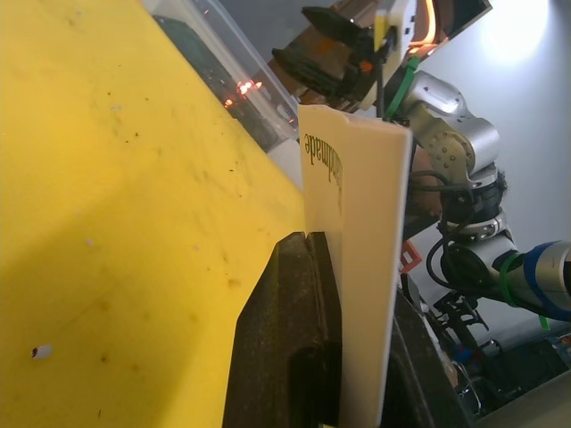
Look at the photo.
**Which is nearer to us in this shot, point x=159, y=311 or point x=255, y=202?**
Point x=159, y=311, I think.

**Which is closest to the camera between point x=153, y=316 and point x=51, y=309?**
Closer: point x=51, y=309

**Work out how far point x=250, y=148 is from the camera's viewpoint. Give it in centimetres.**
Somewhere near 41.6 centimeters.

**Looking at this photo, what's the depth of point x=60, y=338, in centimetres?**
Roughly 12.6 centimeters from the viewpoint.

**Depth estimate for point x=279, y=207, please. Give it in centimetres.**
Point x=279, y=207 sits about 38.3 centimeters away.

**How far apart, point to point, are point x=250, y=148 and point x=255, y=202, in centimetres?**
approx 10.4 centimeters

**how far between point x=159, y=311 and point x=279, y=207
Give it in centimetres.**
22.5 centimeters

**How far is point x=60, y=338 to point x=51, y=309, in centimetres?**
Looks like 1.2 centimeters.

